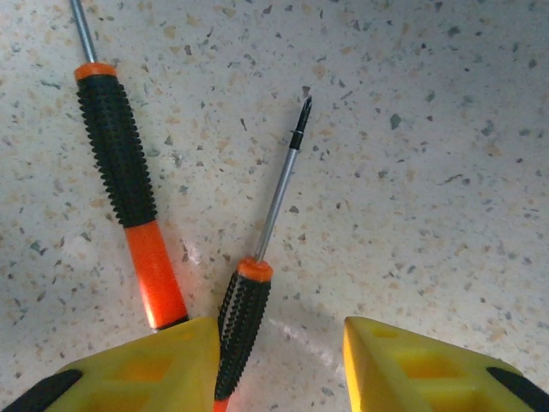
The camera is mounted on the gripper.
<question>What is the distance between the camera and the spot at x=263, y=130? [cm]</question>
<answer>10.1 cm.</answer>
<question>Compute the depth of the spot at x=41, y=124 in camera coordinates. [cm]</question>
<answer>10.4 cm.</answer>
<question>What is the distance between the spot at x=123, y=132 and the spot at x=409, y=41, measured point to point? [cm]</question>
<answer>8.5 cm.</answer>
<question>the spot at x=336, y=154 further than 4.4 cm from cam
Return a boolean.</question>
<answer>True</answer>
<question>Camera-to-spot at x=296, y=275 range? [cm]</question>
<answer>10.9 cm.</answer>
